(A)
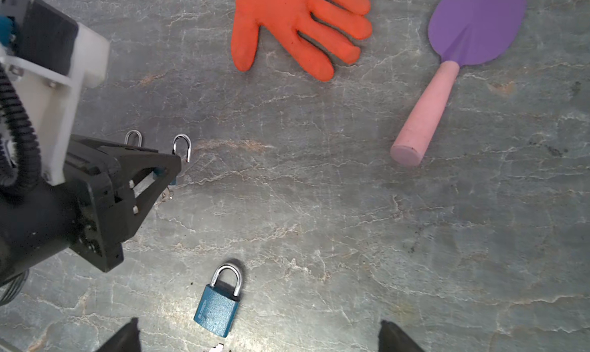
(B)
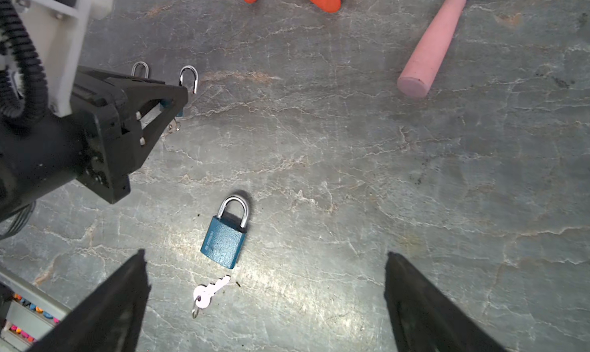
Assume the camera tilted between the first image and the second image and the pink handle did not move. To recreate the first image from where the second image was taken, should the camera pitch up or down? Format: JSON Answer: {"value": "up"}
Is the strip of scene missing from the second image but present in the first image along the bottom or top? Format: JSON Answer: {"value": "top"}
